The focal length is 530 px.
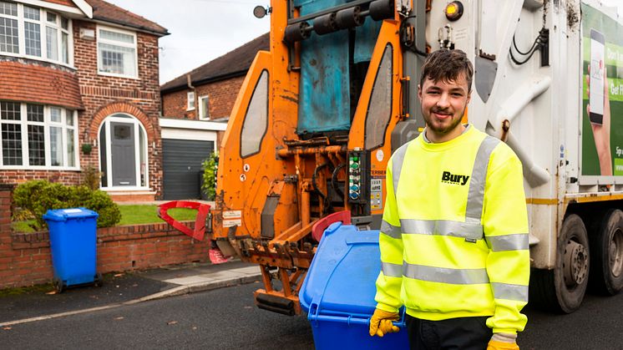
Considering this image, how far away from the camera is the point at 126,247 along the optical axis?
732 cm

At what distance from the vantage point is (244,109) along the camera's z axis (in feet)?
16.0

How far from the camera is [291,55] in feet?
17.4

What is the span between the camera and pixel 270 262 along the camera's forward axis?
4.38m

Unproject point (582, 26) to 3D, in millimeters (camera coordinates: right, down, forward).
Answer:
(2742, -1504, 5379)

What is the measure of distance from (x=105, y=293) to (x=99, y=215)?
1.37 meters

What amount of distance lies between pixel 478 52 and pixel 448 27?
0.31 m

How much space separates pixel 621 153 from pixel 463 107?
5123 mm

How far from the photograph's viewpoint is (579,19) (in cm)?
531

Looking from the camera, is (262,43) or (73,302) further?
(262,43)

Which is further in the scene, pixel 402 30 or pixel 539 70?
pixel 539 70

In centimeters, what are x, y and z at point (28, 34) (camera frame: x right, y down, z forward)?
(-758, -376, 1426)

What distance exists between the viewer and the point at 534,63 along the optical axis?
499cm

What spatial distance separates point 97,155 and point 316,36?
12.2m

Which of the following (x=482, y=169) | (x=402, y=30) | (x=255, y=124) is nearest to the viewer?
(x=482, y=169)

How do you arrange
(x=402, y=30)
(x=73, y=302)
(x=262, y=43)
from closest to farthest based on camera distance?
(x=402, y=30) < (x=73, y=302) < (x=262, y=43)

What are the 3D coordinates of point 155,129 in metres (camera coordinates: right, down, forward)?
(-4.97, -1.47, 16.97)

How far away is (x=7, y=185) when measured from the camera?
6.38 metres

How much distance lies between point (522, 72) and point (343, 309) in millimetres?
3270

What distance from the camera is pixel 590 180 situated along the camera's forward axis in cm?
557

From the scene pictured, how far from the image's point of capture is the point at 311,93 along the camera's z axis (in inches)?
210

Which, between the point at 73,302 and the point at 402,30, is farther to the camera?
the point at 73,302

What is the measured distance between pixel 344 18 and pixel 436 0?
79cm
